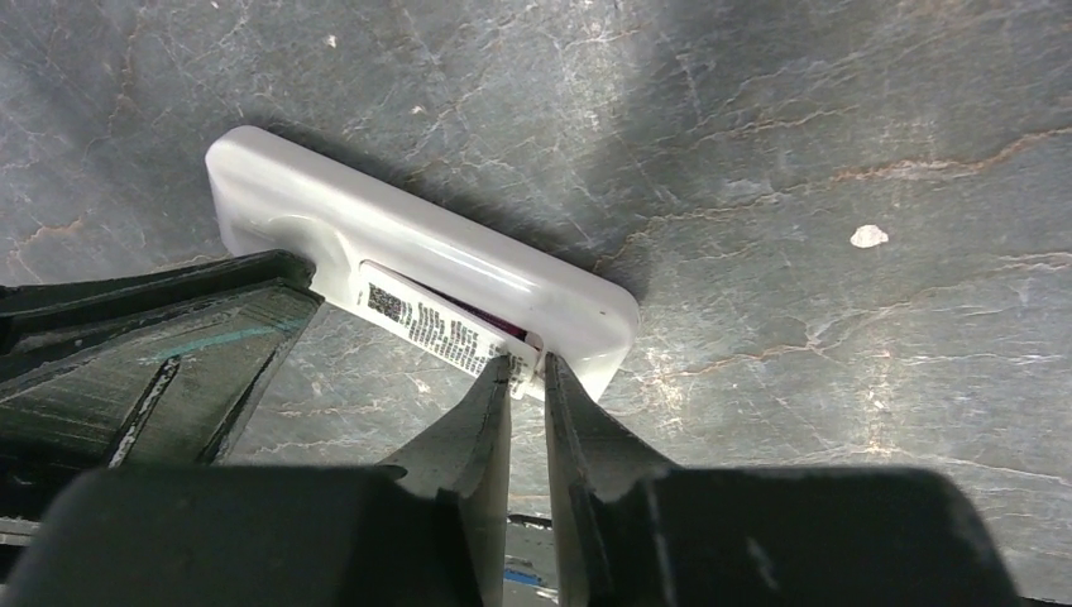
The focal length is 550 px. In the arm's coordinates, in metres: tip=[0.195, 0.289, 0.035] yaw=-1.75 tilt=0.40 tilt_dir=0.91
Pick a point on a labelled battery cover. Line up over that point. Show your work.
Labelled battery cover: pixel (435, 326)
Spot straight below the gripper: (558, 307)
Error right in the image ~ -0.028 m
Error up in the image ~ 0.005 m (as if seen from straight overhead; perspective puts the point's pixel below the landing spot)
Image right, in the arm's axes = (cos(yaw), sin(yaw)) = (cos(-1.75), sin(-1.75)) = (-0.178, -0.984)
Image up, in the arm's axes = (-sin(yaw), cos(yaw)) = (0.984, -0.178)
Move = error right * image right + error up * image up = -0.028 * (-0.178, -0.984) + 0.005 * (0.984, -0.178) = (0.010, 0.027) m
Goal = tip + move = (0.195, 0.289) + (0.010, 0.027) = (0.205, 0.316) m
Distance to move = sqrt(0.010**2 + 0.027**2) = 0.029 m
Lined up to begin with (within 0.02 m)? 0.029 >= 0.02, so no
